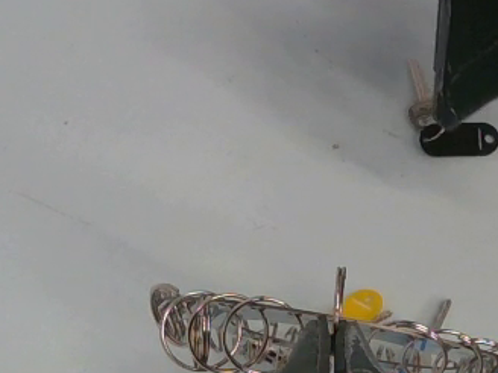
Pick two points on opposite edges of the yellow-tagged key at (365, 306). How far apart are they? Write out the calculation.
Physical size ~ 2.2 cm
Endpoints: (345, 306), (383, 306)
Apparent size = 383 - 345 = 38 px
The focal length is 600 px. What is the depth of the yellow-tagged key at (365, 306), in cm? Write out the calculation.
Depth = focal length * physical size / apparent size = 600 * 2.2 / 38 = 34.7 cm
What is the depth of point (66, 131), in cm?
38.8
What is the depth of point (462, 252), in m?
0.346
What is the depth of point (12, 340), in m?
0.350
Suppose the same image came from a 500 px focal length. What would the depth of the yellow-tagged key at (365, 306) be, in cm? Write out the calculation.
Depth = focal length * physical size / apparent size = 500 * 2.2 / 38 = 28.9 cm
